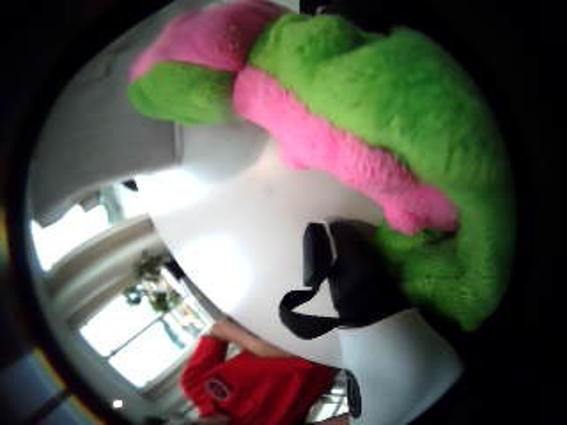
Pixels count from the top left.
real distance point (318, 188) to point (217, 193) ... 0.070 m.
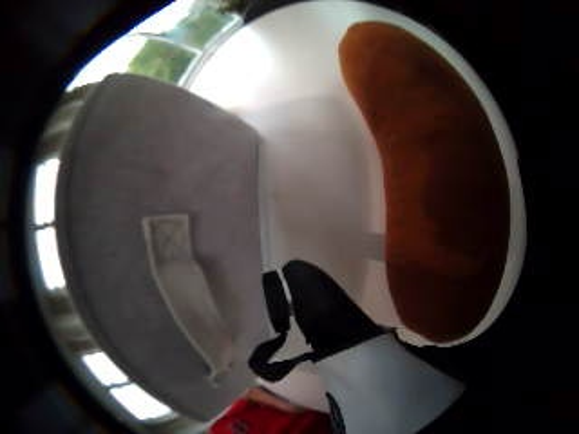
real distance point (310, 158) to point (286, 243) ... 0.092 m.
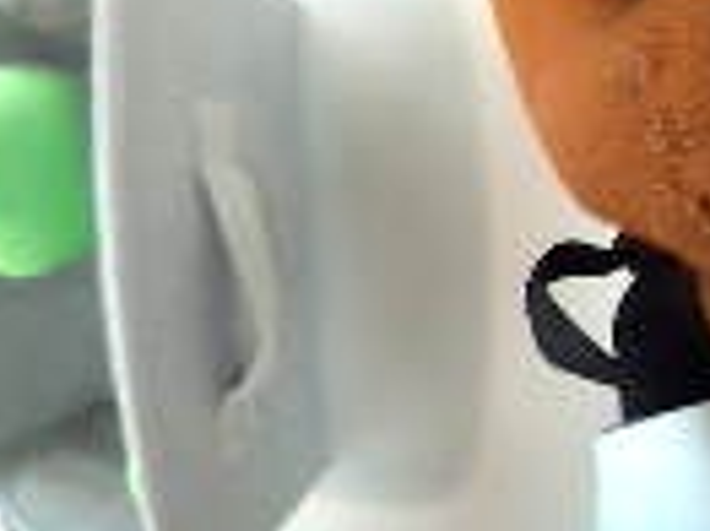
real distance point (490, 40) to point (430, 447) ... 0.231 m.
